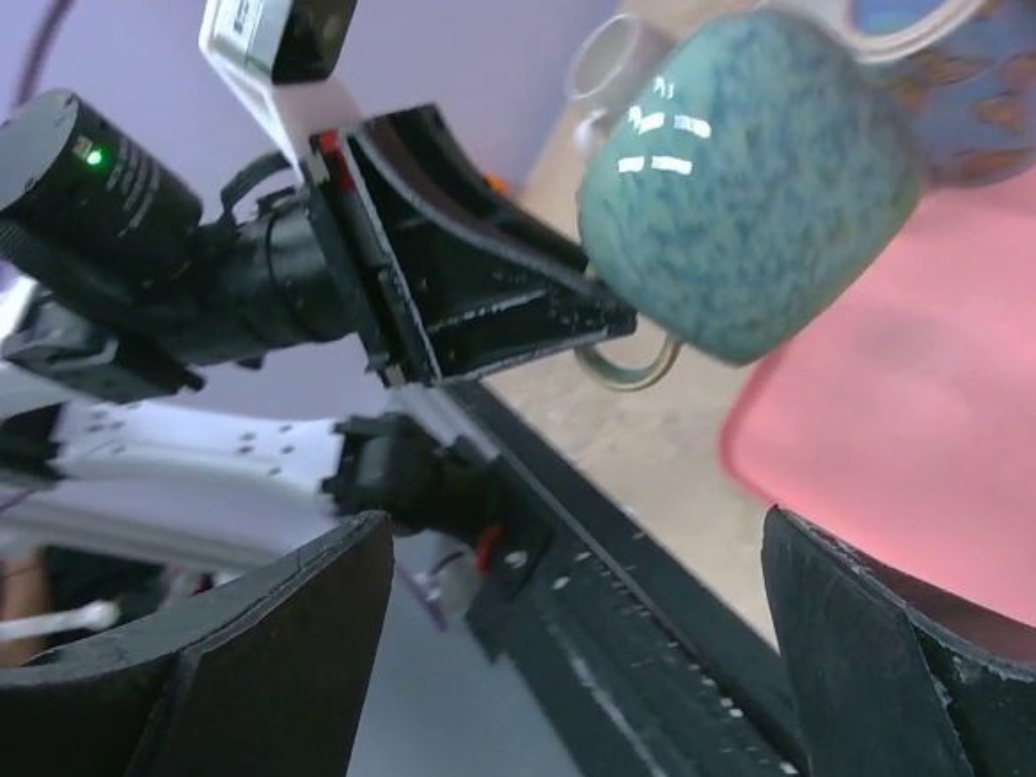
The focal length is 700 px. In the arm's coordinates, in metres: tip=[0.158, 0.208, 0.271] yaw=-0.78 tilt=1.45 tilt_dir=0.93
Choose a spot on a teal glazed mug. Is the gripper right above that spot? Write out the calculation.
Teal glazed mug: pixel (754, 178)
Spot straight below the gripper: (1003, 672)
Gap right in the picture ≈ 0.037 m, after correcting for the viewing angle (in raw pixels, the point is left of the landing spot)
Gap up in the picture ≈ 0.104 m
Picture right, in the arm's axes = (cos(yaw), sin(yaw)) = (cos(-0.78), sin(-0.78)) = (0.711, -0.703)
Picture up, in the arm's axes = (-sin(yaw), cos(yaw)) = (0.703, 0.711)
Move = gap right × picture right + gap up × picture up = 0.037 × (0.711, -0.703) + 0.104 × (0.703, 0.711) = (0.099, 0.048) m
Goal = tip + move = (0.158, 0.208) + (0.099, 0.048) = (0.257, 0.256) m
Length of the move = √(0.099² + 0.048²) = 0.110 m
Lined up (within 0.02 m)? 0.110 ≥ 0.02, so no
